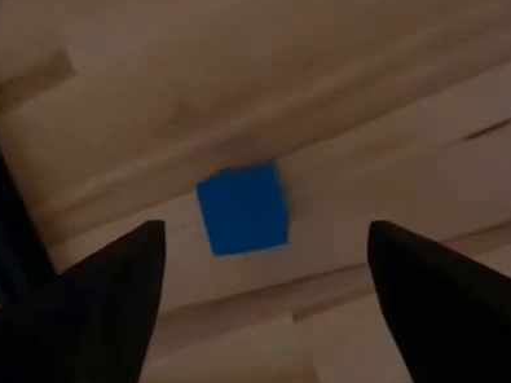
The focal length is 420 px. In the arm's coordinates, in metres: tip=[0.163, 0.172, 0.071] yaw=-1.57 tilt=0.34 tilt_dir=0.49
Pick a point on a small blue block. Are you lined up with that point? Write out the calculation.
Small blue block: at (243, 208)
Going straight down, the gripper lands at: (281, 212)
Gap right in the picture ≈ -0.014 m
Gap up in the picture ≈ 0.001 m
Picture right, in the arm's axes = (cos(yaw), sin(yaw)) = (cos(-1.57), sin(-1.57)) = (0.001, -1.000)
Picture up, in the arm's axes = (-sin(yaw), cos(yaw)) = (1.000, 0.001)
Move = gap right × picture right + gap up × picture up = -0.014 × (0.001, -1.000) + 0.001 × (1.000, 0.001) = (0.001, 0.014) m
New position = tip + move = (0.163, 0.172) + (0.001, 0.014) = (0.164, 0.186) m
Distance to move = √(0.001² + 0.014²) = 0.014 m
Lined up (within 0.02 m)? 0.014 < 0.02, so yes
